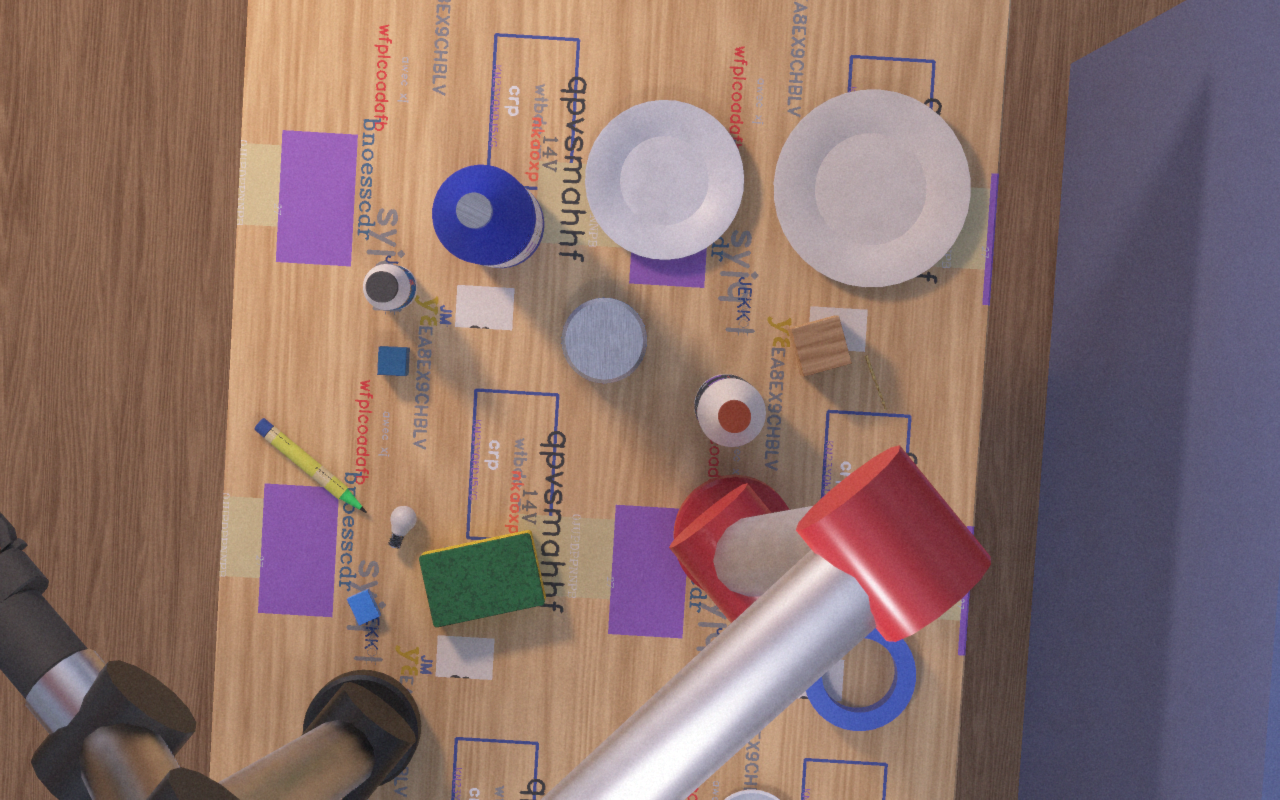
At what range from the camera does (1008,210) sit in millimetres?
2863

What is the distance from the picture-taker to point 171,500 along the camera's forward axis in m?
2.89

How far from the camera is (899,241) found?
6.362 feet

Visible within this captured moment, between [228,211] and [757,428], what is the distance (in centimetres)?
131.0

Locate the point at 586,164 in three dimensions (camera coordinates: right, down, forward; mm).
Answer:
(-54, -237, 1941)

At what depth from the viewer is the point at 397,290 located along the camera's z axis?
1.85 metres

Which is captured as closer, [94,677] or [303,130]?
[94,677]

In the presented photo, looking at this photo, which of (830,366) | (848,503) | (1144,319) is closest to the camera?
(848,503)

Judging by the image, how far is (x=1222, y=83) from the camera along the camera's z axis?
208.0 centimetres

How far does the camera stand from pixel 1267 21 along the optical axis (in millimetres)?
1939

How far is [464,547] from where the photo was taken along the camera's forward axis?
1929mm

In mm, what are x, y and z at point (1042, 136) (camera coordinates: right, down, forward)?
(595, -389, 2857)

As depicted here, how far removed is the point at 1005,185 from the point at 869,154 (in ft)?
3.21

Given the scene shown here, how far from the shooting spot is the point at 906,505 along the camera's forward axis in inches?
51.54

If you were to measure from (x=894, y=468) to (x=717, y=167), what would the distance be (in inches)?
26.93

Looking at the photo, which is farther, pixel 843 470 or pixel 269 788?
pixel 843 470

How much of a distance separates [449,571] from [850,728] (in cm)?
43.3
